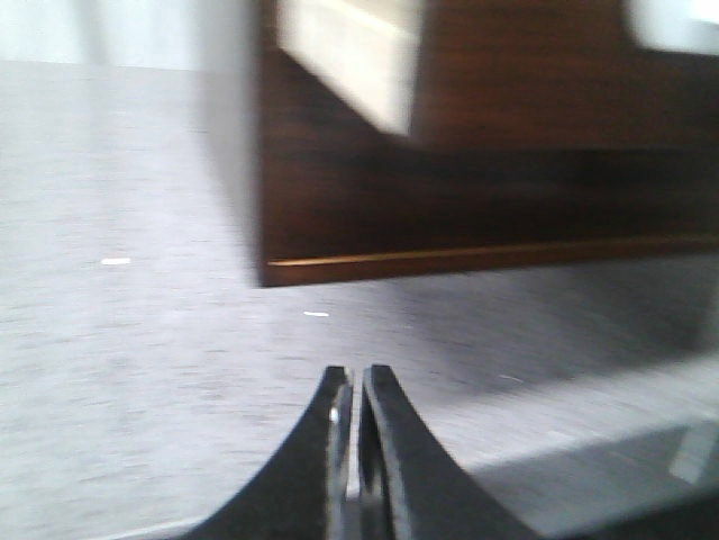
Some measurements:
does the camera sit more than 200 mm from the spot at 393,325
Reply YES or NO. Answer: YES
what is distance of the spot at 465,315 to the camera
Measure in mm. Number only. Answer: 279
Depth estimate for the spot at 243,480, please. Measure in mm. Number only. Answer: 181
What's the depth to the spot at 665,205 in mm? Number only. Answer: 335
Depth to the spot at 580,333, please. Measure in mm. Number only. Answer: 277
distance the spot at 243,480 and the spot at 393,325
Measure in mm. Number only. Answer: 106
Quick one: depth of the spot at 5,50 in mm? Number only. Answer: 628
